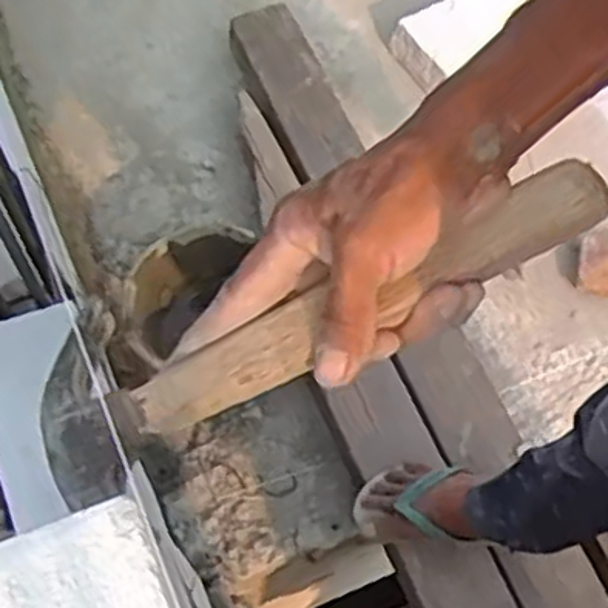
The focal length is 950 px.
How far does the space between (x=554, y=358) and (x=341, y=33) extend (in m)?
0.651

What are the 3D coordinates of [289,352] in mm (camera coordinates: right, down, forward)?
(-7, 23, 447)

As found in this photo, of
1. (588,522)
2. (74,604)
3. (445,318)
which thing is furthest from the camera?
(588,522)

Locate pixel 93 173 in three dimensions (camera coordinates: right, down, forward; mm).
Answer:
(-364, -225, 1647)

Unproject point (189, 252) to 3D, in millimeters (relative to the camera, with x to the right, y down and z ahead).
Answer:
(-171, -77, 1414)

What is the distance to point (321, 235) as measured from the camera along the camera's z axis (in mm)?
434

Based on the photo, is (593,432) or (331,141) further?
(331,141)

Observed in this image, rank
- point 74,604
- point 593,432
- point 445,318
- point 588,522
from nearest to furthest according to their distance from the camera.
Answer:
point 74,604, point 445,318, point 593,432, point 588,522

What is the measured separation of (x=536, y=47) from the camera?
420 millimetres

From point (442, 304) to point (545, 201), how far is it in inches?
2.72

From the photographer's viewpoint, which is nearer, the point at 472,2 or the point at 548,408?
the point at 548,408

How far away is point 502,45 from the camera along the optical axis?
1.401ft

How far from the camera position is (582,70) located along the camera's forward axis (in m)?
0.427

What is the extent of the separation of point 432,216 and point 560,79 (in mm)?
86

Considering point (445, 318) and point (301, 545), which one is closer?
point (445, 318)

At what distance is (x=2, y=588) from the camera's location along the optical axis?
12.47 inches

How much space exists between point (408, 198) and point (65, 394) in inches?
7.38

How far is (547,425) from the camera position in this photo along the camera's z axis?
1.432m

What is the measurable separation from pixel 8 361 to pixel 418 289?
28.5cm

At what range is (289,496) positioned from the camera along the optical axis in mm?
1379

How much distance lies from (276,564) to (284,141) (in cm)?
66.4

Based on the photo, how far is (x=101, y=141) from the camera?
1.672 m

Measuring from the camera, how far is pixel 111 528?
0.329 m
